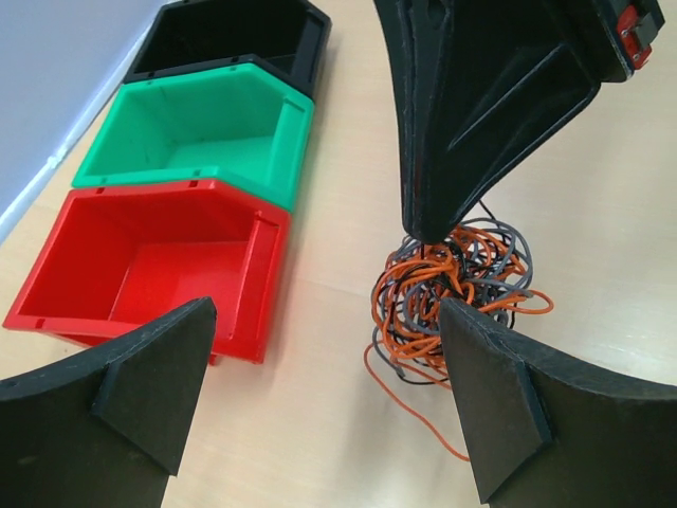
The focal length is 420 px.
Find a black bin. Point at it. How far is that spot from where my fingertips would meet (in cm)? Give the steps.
Where the fingertips would meet: at (325, 305), depth ≈ 14.9 cm
Black bin: at (196, 36), depth ≈ 45.8 cm
Forward = object depth − fingertip depth = 45.8 − 14.9 = 30.9 cm
Right of the fingertips ≈ -15.7 cm
Down from the fingertips ≈ -26.6 cm
Distance = √(forward² + right² + down²) = √(30.9² + (-15.7)² + (-26.6)²) = 43.7 cm
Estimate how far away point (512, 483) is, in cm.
8.8
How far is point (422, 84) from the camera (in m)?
0.134
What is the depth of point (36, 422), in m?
0.064
